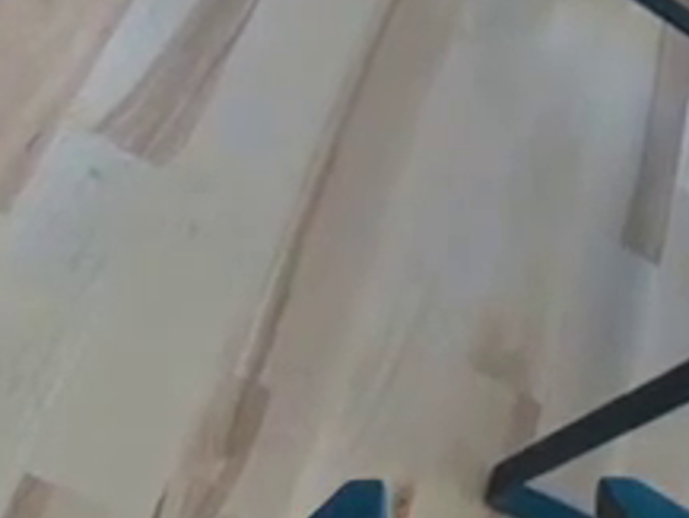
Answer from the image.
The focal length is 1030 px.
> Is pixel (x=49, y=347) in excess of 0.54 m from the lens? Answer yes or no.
no
